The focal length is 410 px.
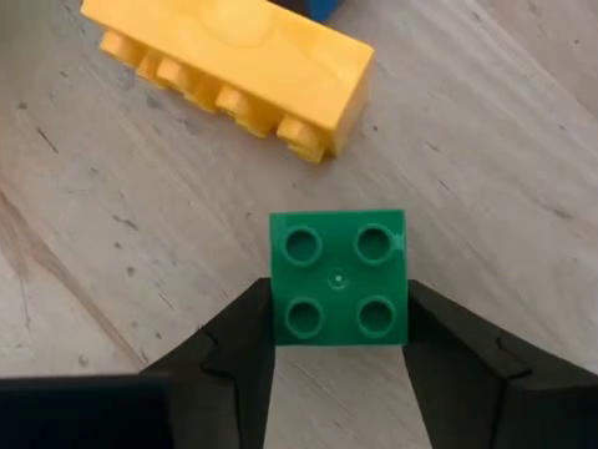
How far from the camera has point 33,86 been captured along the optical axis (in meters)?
0.124

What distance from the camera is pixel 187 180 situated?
0.117 metres

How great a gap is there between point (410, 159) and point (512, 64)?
1.42 inches

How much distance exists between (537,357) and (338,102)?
58 mm

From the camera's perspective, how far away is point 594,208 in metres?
0.102

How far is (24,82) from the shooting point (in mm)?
124

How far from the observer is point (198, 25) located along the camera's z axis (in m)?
0.084

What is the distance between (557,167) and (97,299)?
0.135 meters

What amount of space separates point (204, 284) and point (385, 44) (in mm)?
84

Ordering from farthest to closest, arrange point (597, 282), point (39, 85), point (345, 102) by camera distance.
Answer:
1. point (39, 85)
2. point (597, 282)
3. point (345, 102)

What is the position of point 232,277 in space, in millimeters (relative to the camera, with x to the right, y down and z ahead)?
(-19, 15, 116)

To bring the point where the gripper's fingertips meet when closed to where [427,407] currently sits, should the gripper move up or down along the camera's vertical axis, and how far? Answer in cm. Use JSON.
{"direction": "down", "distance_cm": 1.9}

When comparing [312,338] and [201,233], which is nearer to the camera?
[312,338]

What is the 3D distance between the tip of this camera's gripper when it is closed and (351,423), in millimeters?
36

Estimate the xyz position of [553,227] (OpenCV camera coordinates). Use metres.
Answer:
(0.067, 0.001, 0.104)

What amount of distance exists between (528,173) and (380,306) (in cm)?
5.4

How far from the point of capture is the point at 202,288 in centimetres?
11.7

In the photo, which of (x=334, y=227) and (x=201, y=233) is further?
(x=201, y=233)

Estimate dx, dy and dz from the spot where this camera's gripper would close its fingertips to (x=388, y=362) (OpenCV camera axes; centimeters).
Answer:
(1.4, 1.9, 0.1)

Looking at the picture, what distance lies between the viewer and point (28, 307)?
12.4cm

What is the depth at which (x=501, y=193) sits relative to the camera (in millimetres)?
106

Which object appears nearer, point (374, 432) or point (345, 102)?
point (345, 102)

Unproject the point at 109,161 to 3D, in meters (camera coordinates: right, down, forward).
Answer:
(-0.057, -0.019, 0.121)

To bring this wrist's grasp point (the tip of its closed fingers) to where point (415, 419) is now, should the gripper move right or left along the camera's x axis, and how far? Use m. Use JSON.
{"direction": "right", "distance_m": 0.021}

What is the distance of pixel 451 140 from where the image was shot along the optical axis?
0.107m

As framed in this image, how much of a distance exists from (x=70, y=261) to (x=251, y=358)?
0.084m

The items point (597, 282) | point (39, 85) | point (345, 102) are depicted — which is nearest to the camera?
point (345, 102)
